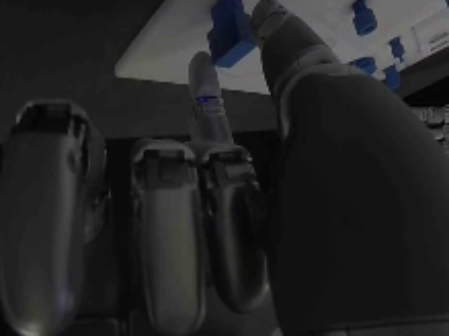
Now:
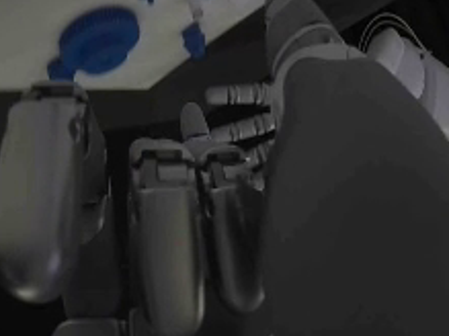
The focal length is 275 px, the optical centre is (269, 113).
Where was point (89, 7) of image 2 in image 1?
[360, 57]
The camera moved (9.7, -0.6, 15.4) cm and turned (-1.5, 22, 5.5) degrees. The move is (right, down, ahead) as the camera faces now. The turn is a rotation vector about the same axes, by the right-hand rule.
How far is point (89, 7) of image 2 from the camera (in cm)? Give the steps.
Same point in image 1: (360, 57)
Lens distortion: too large to triangulate
Estimated depth ≈ 15.3 cm
